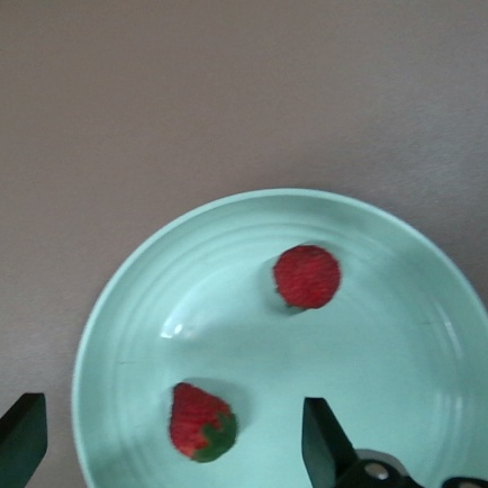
Prompt: How far sideways must you move the gripper to be aligned with the red strawberry at [202, 423] (cm)? Return JSON. Positive means right.
Response: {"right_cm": 1.0}

Prompt: How far must the fingertips go to be at the plate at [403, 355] (cm)? Return JSON.
Response: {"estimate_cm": 12.2}

Prompt: What's the vertical misalignment between the gripper heading and the red strawberry at [202, 423], seen in the wrist cam (cm)? Return JSON. Positive means down.
Response: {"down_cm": 1.6}

